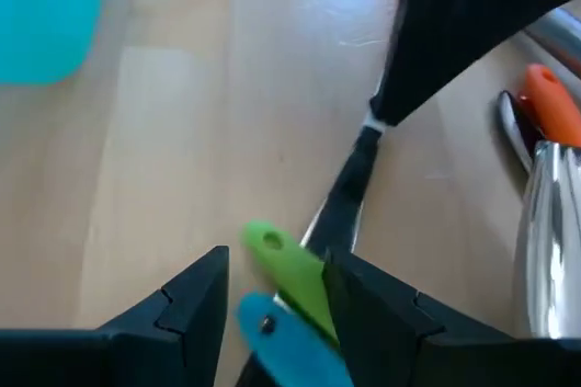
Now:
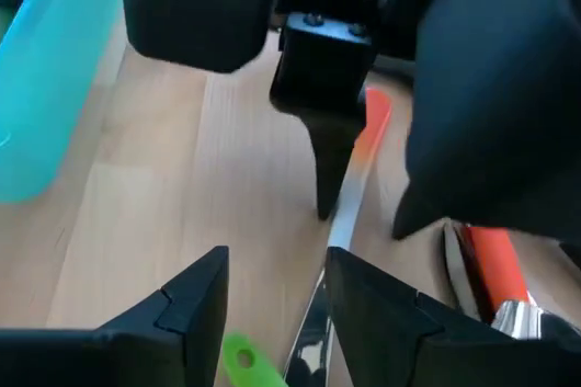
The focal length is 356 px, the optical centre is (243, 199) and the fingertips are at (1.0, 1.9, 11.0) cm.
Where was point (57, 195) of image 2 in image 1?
[87, 84]
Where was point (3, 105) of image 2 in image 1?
out of view
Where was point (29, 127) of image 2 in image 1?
out of view
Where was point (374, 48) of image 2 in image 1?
out of view
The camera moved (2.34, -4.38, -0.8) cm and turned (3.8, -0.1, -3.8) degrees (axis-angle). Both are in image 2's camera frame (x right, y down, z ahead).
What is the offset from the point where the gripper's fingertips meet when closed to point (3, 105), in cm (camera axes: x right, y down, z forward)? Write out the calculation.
Match in image 1: out of view, so can't triangulate
Depth ≈ 11.4 cm
Right of the camera = (x - centre x) × depth / focal length = (3 - 243) × 11.4 / 356 = -7.7 cm
Down from the camera = (y - centre y) × depth / focal length = (105 - 199) × 11.4 / 356 = -3.0 cm
From the fingertips = (right, down, depth) - fingertips = (-7.7, -3.0, 11.4) - (1.0, 1.9, 11.0) = (-8.7, -4.9, 0.4) cm
Between the fingers? no
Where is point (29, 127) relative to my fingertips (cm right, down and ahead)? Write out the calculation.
Match in image 1: out of view, so can't triangulate
Depth ≈ 13.2 cm
Right of the camera = (x - centre x) × depth / focal length = (29 - 243) × 13.2 / 356 = -7.9 cm
Down from the camera = (y - centre y) × depth / focal length = (127 - 199) × 13.2 / 356 = -2.7 cm
From the fingertips = (right, down, depth) - fingertips = (-7.9, -2.7, 13.2) - (1.0, 1.9, 11.0) = (-8.9, -4.6, 2.2) cm
Between the fingers? no
